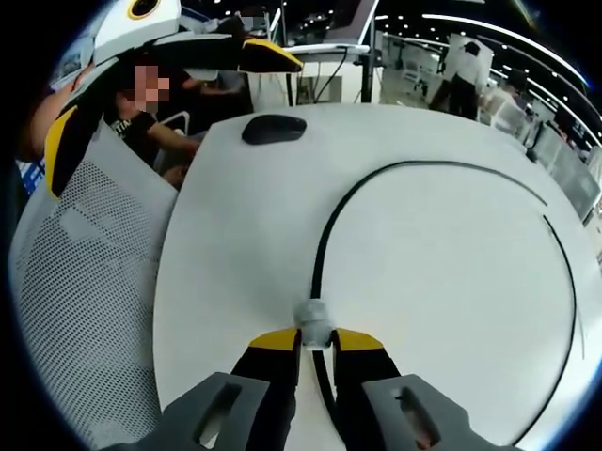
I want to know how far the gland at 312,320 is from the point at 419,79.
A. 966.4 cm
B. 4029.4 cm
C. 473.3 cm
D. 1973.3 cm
C. 473.3 cm
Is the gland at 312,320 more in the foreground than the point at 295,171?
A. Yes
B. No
A. Yes
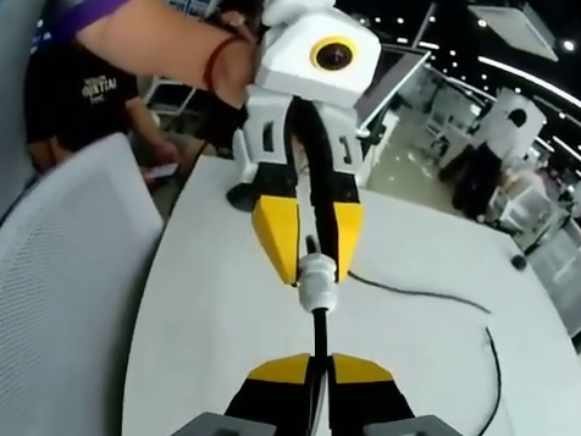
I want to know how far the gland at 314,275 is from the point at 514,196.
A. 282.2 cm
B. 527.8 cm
A. 282.2 cm
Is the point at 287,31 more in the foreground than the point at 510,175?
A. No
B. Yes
B. Yes
